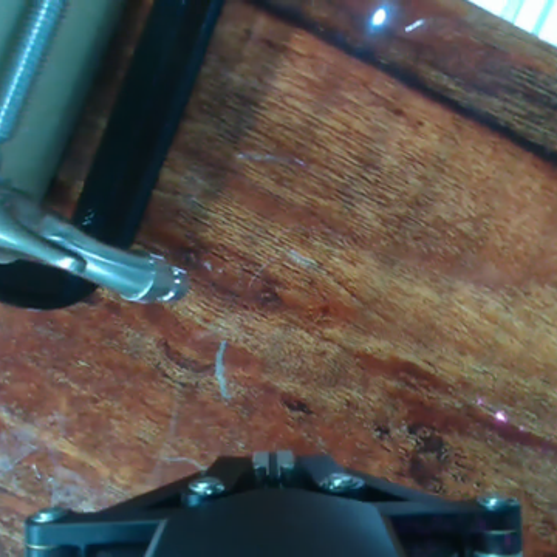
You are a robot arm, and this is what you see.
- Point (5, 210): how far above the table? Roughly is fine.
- 7 inches.
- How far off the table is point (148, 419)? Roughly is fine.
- 0 inches.
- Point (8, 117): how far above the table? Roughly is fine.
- 5 inches.
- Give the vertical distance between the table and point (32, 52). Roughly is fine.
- 5 inches.
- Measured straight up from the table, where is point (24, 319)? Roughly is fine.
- 0 inches.
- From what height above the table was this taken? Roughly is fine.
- 17 inches.
